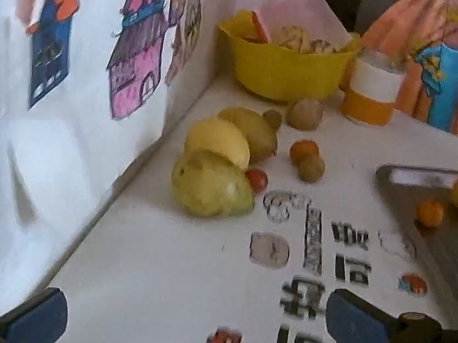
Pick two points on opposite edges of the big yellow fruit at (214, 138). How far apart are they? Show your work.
Physical size ≈ 5.8 cm
Edge pixels: (188, 131), (249, 149)
Apparent size = √((249 − 188)² + (149 − 131)²) = 64 px
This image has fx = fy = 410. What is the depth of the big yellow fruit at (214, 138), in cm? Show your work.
Depth = focal length × physical size / apparent size = 410 × 5.8 / 64 = 37.2 cm
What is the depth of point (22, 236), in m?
0.214
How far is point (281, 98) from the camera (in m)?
0.554
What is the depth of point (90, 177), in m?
0.249
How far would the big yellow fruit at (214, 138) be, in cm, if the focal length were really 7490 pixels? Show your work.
Depth = focal length × physical size / apparent size = 7490 × 5.8 / 64 = 678.8 cm
